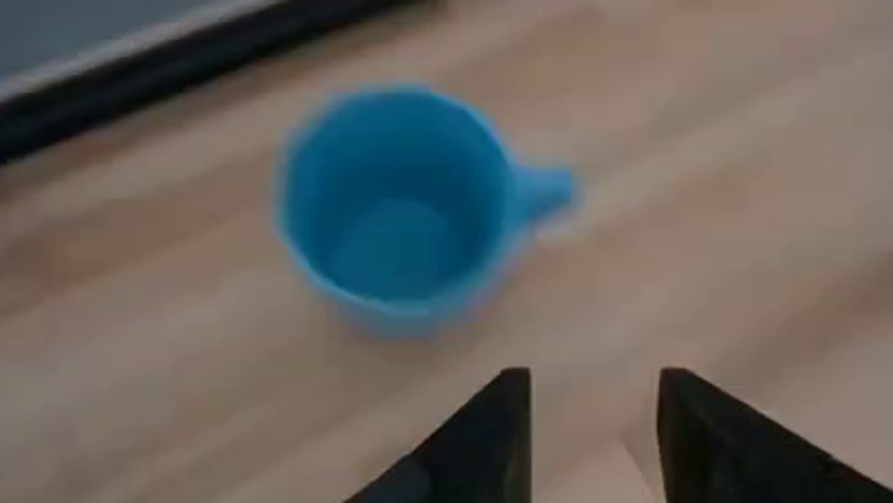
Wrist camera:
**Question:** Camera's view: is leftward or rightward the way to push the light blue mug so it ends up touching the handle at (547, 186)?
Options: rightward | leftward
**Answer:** rightward

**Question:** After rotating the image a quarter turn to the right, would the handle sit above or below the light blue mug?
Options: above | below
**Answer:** below

